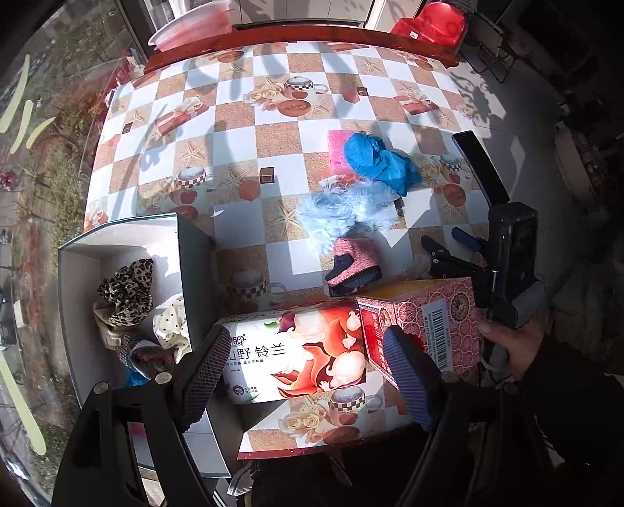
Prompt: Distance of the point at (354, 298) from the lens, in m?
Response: Depth: 0.254 metres.

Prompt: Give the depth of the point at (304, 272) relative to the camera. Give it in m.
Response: It's 0.301 metres away.

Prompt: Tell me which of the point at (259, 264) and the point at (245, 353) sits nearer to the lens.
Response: The point at (245, 353), it seems.

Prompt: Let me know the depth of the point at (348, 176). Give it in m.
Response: Roughly 0.316 metres.

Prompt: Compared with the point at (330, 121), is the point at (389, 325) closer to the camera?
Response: Yes.

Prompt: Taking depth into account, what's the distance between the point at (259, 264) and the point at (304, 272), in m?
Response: They're about 0.057 metres apart.

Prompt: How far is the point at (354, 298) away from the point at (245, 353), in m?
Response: I'd say 0.129 metres.

